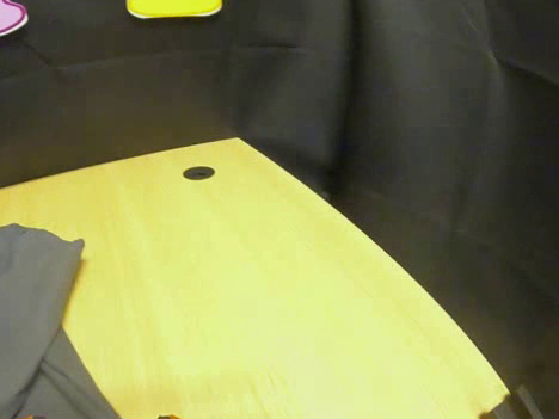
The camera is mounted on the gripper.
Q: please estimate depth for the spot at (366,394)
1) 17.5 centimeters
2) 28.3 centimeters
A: 2
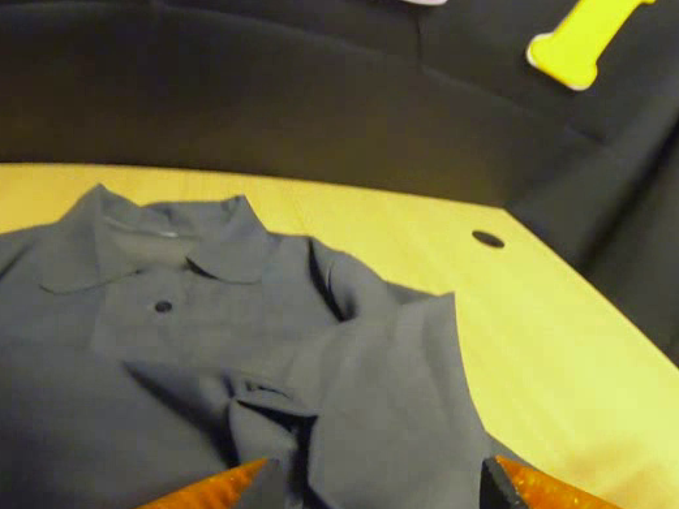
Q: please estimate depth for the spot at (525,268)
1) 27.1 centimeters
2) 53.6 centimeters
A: 2
